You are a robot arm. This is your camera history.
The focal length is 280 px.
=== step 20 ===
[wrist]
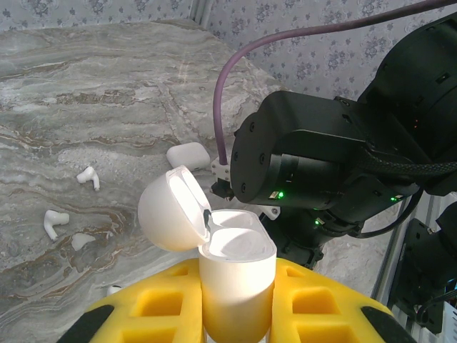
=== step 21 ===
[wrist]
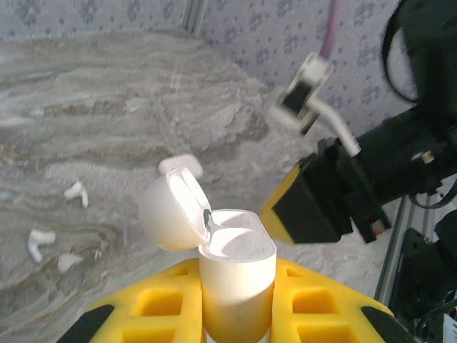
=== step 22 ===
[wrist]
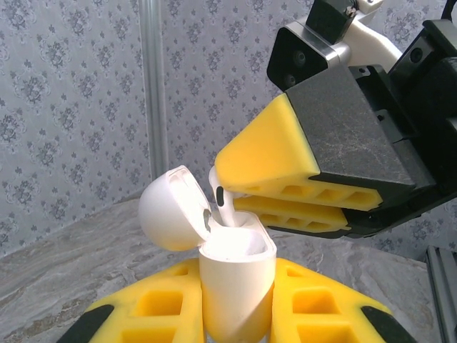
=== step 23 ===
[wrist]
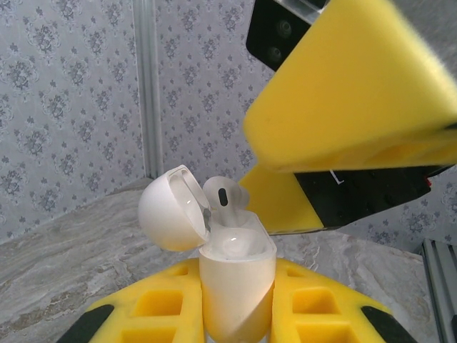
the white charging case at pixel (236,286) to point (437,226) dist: 663 mm
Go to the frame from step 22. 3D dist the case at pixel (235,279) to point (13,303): 515 mm
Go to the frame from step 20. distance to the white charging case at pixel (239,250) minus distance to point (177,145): -356 mm
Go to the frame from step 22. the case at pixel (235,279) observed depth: 68 mm
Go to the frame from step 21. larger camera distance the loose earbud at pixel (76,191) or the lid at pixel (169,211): the loose earbud
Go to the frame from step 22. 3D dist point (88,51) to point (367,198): 698 mm
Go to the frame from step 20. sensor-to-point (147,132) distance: 429 mm
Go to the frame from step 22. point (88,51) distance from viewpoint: 624 mm
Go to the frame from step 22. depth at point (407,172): 95 mm
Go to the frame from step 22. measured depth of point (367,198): 106 mm
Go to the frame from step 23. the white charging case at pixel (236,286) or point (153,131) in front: the white charging case at pixel (236,286)
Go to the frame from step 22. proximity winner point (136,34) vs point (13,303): point (13,303)
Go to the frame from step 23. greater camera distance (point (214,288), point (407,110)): point (214,288)
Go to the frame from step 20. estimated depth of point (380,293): 377 mm
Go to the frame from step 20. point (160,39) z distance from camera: 642 mm
